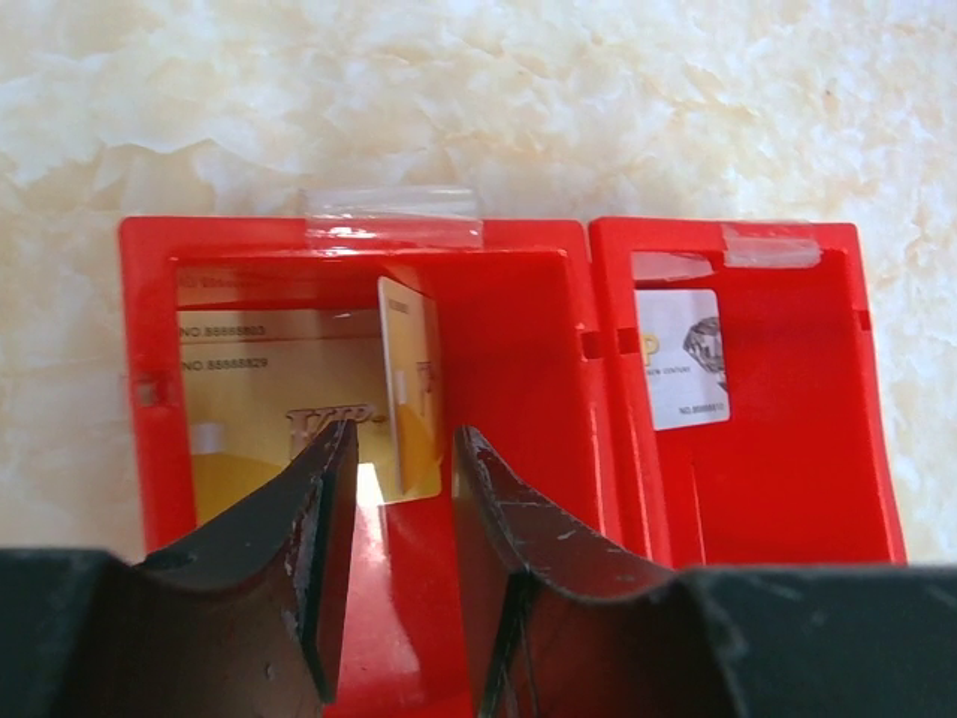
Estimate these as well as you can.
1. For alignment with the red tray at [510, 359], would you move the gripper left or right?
Should be right.
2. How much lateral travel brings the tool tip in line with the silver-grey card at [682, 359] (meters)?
Something like 0.112 meters right.
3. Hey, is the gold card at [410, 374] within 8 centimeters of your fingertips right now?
Yes
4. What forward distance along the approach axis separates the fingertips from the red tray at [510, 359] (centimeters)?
That'd be 4.6 centimeters.
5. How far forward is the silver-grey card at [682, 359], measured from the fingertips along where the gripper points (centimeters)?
8.4 centimeters.
